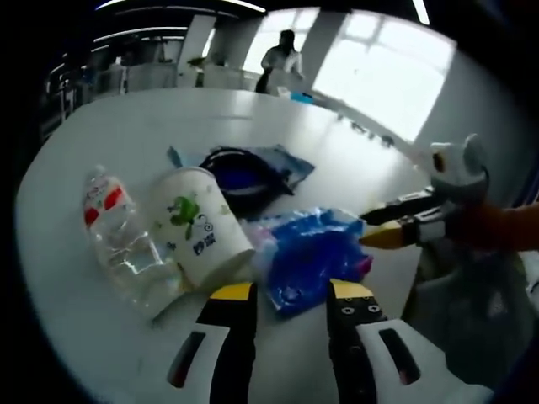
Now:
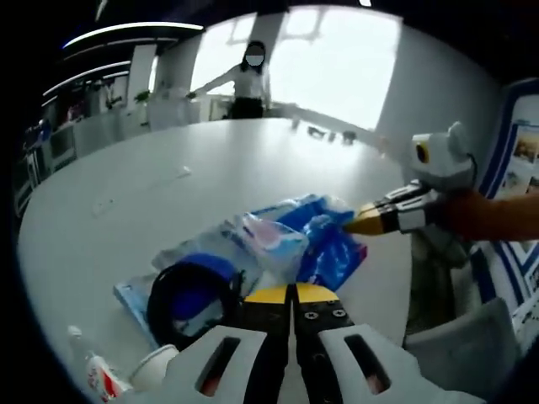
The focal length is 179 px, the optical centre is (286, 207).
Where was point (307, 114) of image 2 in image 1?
[352, 112]
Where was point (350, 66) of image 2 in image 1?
[401, 77]
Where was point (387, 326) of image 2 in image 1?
[400, 267]
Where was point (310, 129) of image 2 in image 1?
[352, 124]
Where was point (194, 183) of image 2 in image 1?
[250, 124]
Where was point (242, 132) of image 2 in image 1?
[293, 108]
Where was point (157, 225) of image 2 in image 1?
[215, 137]
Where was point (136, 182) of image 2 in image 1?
[196, 112]
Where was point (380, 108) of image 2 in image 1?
[421, 123]
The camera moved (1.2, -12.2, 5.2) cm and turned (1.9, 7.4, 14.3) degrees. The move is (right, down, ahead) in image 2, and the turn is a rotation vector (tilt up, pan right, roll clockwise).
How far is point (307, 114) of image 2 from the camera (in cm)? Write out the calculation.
Same point in image 1: (352, 112)
Lens distortion: too large to triangulate
Depth by eye ≈ 209.9 cm
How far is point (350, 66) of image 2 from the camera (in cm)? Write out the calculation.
Same point in image 1: (401, 77)
Lens distortion: too large to triangulate
Depth by eye ≈ 158.8 cm
